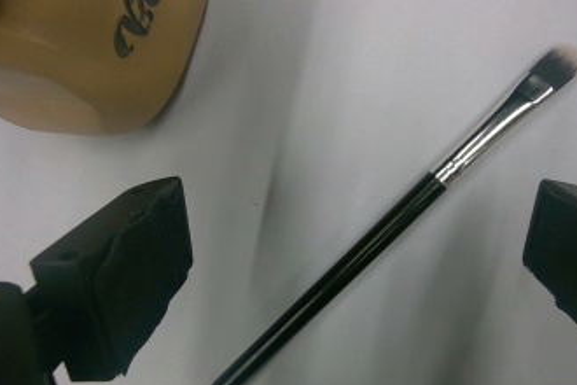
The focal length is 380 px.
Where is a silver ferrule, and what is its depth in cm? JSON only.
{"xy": [532, 91], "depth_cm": 11.0}
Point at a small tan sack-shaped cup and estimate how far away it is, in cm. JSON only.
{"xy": [74, 63], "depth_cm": 8.1}
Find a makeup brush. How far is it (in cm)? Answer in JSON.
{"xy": [553, 72], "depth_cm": 10.9}
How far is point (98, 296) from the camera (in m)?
0.061
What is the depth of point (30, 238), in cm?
13.1
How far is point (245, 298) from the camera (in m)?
0.126
